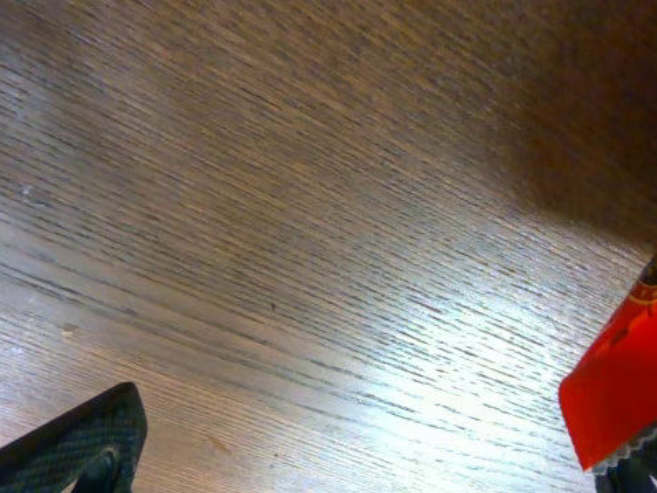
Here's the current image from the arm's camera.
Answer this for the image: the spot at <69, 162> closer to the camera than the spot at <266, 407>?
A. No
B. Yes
B
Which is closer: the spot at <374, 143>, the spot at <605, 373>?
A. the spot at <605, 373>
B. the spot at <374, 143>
A
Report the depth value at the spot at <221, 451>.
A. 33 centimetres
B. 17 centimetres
B
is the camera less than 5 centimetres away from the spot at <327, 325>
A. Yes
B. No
B
